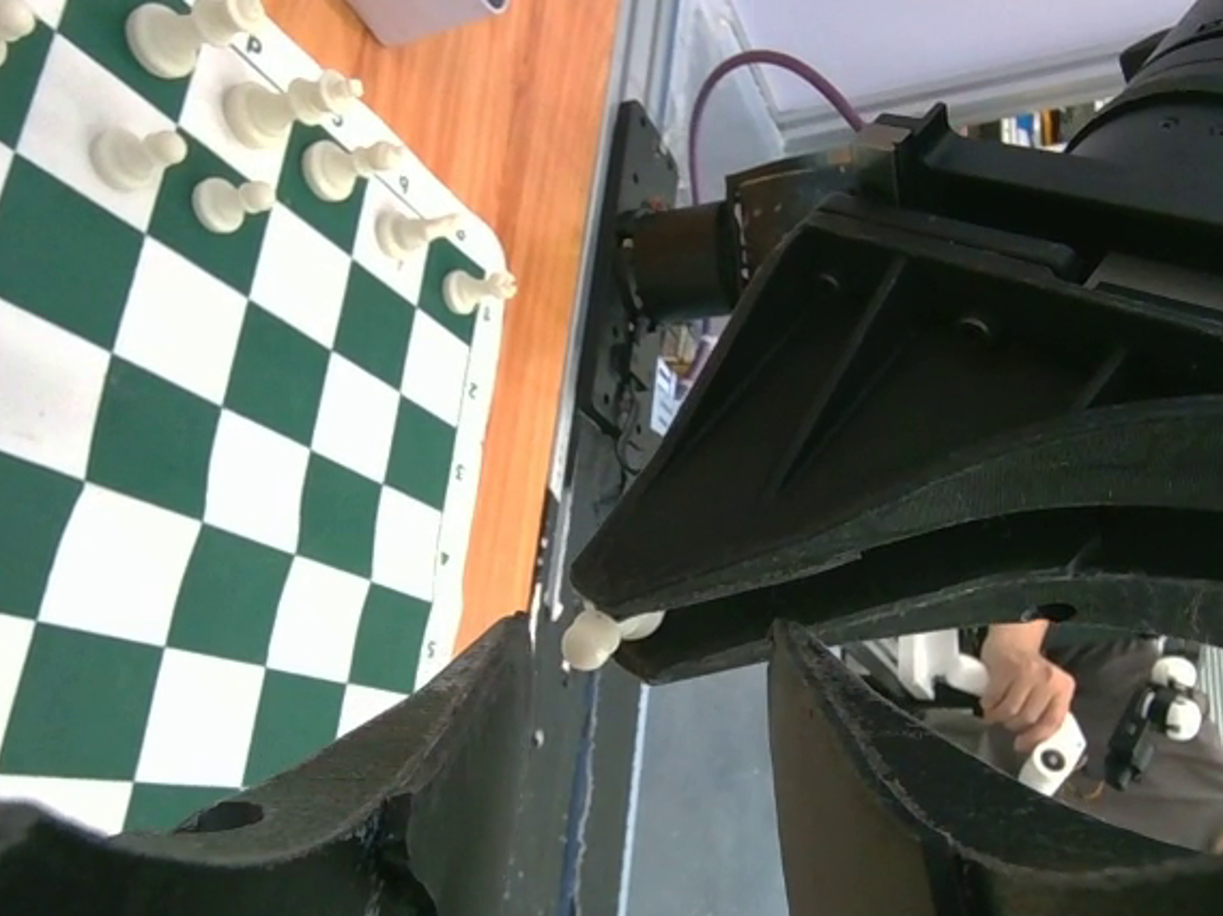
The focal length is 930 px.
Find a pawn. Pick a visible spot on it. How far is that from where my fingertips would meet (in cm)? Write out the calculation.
Where the fingertips would meet: at (648, 634), depth: about 14.9 cm
Pawn: at (226, 203), depth: about 28.0 cm
Forward = object depth - fingertip depth = 28.0 - 14.9 = 13.1 cm
Right of the fingertips: about -12.9 cm
Down from the fingertips: about -11.5 cm
Distance = sqrt(forward^2 + right^2 + down^2) = sqrt(13.1^2 + (-12.9)^2 + (-11.5)^2) = 21.7 cm
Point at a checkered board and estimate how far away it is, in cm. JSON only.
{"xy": [106, 424], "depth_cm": 24.7}
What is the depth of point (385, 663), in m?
0.345
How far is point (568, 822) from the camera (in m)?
0.464
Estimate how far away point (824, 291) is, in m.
0.172
